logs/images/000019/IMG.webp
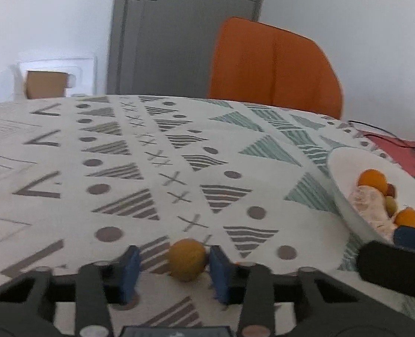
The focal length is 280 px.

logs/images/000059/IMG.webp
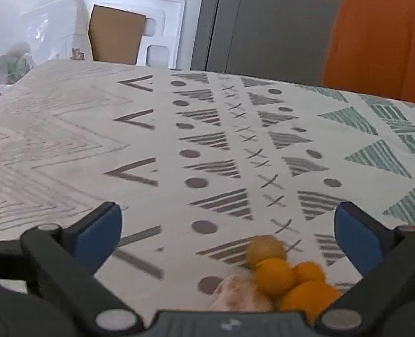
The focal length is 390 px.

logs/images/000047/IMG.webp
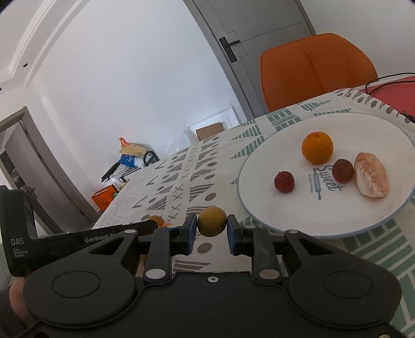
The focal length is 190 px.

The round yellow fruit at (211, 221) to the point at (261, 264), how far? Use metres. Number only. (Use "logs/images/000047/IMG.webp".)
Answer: 0.065
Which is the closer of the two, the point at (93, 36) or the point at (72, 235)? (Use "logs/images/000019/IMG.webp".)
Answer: point at (72, 235)
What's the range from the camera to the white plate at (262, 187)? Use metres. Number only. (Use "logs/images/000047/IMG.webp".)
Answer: 0.218
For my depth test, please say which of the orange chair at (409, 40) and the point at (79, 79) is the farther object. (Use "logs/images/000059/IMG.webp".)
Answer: orange chair at (409, 40)
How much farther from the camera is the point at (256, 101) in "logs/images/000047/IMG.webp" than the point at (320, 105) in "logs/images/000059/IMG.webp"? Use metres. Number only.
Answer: 1.091
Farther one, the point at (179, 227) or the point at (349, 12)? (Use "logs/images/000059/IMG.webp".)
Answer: point at (349, 12)
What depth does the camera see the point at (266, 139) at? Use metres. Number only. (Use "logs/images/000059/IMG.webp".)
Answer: 0.391
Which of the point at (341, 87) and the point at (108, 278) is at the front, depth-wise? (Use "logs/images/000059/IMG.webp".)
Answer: point at (108, 278)
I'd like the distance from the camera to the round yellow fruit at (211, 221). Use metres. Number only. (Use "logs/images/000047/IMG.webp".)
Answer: 0.125
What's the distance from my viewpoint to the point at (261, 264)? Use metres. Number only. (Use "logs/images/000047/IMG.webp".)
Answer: 0.063
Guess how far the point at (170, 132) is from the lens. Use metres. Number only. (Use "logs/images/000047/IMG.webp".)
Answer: 1.844
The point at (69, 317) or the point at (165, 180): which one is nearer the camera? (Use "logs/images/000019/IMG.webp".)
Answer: point at (69, 317)
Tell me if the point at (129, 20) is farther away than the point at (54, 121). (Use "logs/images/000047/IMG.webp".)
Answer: Nope
